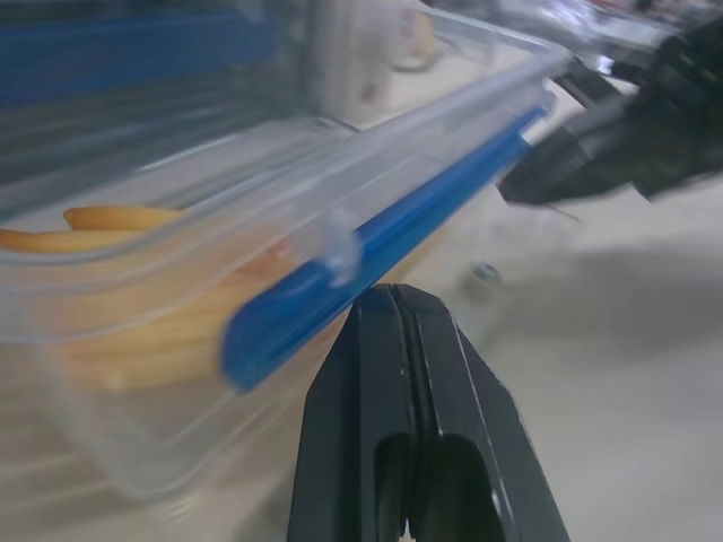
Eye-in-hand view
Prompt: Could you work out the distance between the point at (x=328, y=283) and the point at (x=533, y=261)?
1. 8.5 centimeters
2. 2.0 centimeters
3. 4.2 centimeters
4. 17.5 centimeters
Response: 4

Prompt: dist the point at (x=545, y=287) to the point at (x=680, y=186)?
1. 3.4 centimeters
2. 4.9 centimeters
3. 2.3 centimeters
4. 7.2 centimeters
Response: 4

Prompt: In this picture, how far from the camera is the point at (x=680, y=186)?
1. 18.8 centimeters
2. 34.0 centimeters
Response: 1

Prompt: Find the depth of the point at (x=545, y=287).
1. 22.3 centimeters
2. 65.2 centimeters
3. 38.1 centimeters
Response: 1

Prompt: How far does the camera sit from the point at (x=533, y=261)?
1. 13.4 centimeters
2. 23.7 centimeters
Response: 2

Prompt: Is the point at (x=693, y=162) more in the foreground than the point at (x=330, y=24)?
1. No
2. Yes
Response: 2

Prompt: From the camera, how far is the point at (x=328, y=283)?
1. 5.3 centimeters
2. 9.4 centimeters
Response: 2

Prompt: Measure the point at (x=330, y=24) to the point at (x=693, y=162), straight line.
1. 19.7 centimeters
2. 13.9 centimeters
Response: 1

